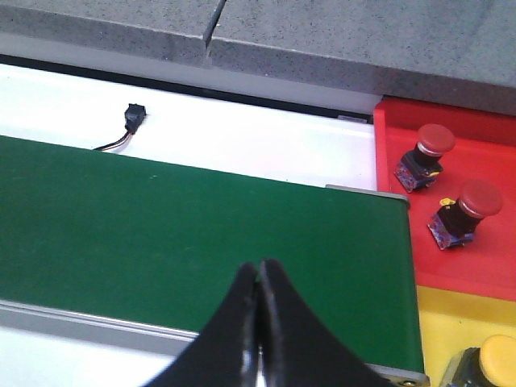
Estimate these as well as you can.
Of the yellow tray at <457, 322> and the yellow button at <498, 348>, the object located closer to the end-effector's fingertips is the yellow button.
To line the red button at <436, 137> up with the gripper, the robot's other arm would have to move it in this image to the left.
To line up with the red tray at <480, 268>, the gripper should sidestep right.
